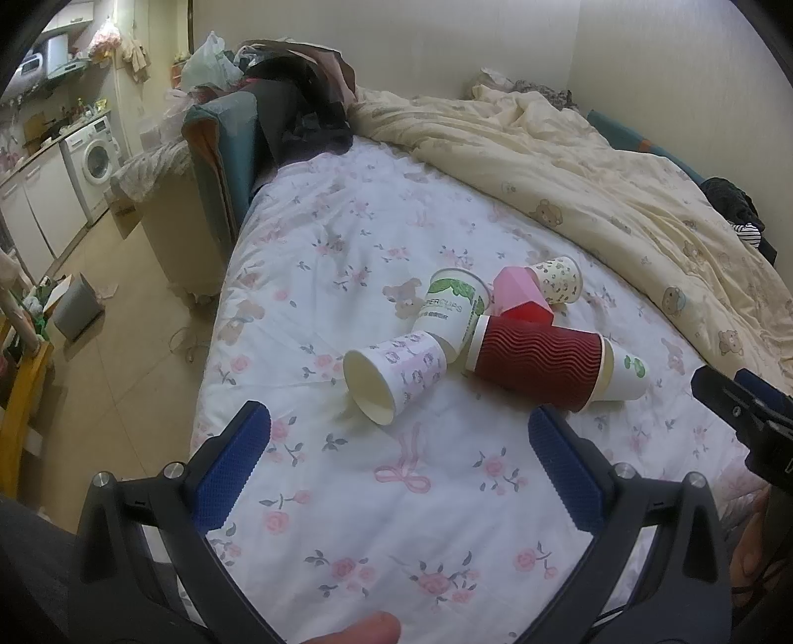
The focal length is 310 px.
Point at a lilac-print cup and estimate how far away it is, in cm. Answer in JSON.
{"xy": [389, 374], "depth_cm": 22.5}
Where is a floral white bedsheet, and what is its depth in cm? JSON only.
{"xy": [436, 519], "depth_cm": 20.5}
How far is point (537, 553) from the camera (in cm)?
18.1
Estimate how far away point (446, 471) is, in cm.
23.7
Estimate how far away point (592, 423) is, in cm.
27.1
